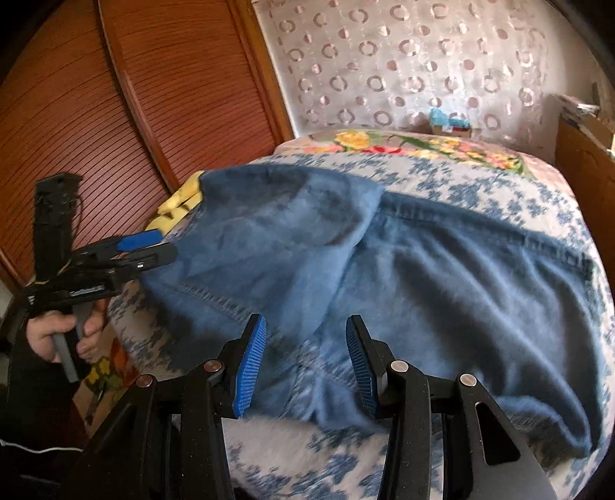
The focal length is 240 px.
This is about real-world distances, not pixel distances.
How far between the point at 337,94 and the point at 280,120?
0.877 meters

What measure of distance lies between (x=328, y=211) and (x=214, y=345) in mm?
182

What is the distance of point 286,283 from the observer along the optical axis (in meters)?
0.194

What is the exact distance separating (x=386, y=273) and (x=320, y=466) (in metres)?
0.175

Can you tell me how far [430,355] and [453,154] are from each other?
109.2 centimetres

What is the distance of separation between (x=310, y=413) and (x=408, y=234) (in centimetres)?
19.9

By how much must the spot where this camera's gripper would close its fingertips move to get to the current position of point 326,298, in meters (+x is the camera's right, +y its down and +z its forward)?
(0.018, -0.011, 0.063)

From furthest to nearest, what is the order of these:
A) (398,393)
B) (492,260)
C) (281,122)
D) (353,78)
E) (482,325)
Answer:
(353,78)
(281,122)
(492,260)
(482,325)
(398,393)

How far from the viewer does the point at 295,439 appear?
0.149 m

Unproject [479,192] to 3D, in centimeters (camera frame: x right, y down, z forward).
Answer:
(27.4, -11.7, 28.4)

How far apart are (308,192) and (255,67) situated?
3.709 feet

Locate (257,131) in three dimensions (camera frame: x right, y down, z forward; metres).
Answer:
(-0.228, -0.687, 1.054)

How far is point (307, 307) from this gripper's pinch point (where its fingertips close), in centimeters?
5.4

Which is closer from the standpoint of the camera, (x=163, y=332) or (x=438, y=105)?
(x=163, y=332)

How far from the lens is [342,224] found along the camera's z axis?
0.805ft

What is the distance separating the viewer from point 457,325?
0.559 ft

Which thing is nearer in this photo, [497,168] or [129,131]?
[129,131]

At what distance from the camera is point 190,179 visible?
64.7 centimetres

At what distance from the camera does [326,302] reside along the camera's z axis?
0.626ft

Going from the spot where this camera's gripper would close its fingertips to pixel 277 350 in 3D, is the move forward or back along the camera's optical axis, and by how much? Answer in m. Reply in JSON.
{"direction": "forward", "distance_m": 0.032}

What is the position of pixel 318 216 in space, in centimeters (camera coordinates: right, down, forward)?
(1.7, -5.6, 26.1)

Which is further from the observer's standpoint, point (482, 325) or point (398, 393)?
point (482, 325)

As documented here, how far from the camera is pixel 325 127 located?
1.894 meters

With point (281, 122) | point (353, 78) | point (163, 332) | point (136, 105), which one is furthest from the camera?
point (353, 78)

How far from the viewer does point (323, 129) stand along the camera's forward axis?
1912 millimetres

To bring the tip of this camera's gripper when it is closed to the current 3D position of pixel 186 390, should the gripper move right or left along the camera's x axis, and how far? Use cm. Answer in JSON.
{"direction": "left", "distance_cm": 4.1}

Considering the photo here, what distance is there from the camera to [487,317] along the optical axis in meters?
0.158
